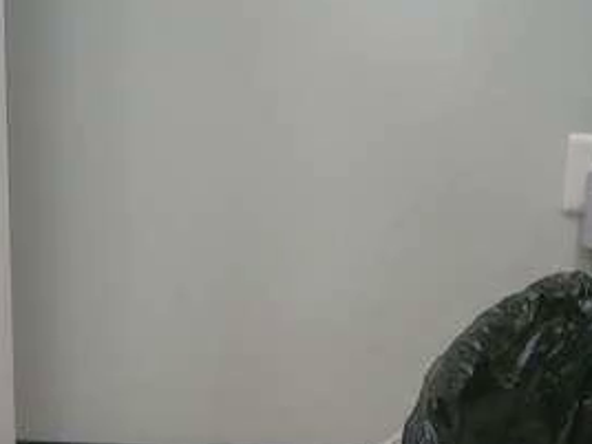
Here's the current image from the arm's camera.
(1) Is the gap between the camera and the point at 222,180 smaller than 80 inches?
a) Yes
b) No
Solution: a)
(2) distance from the point at 29,427 to the point at 62,153?
a) 12.1 inches
b) 6.5 inches
Solution: a)
(3) What's the range from the camera to the point at 155,376?
a) 17.6 inches
b) 38.0 inches
c) 82.0 inches
Solution: b)
(4) Let me know the depth of the point at 62,153.
a) 23.8 inches
b) 36.7 inches
c) 15.5 inches
Solution: b)
(5) Camera distance of the point at 367,334?
a) 37.1 inches
b) 60.1 inches
c) 97.4 inches
Solution: a)
(6) what's the real distance the point at 222,180 to the point at 416,104
a) 8.6 inches
b) 3.8 inches
c) 12.9 inches
d) 5.7 inches
Solution: a)
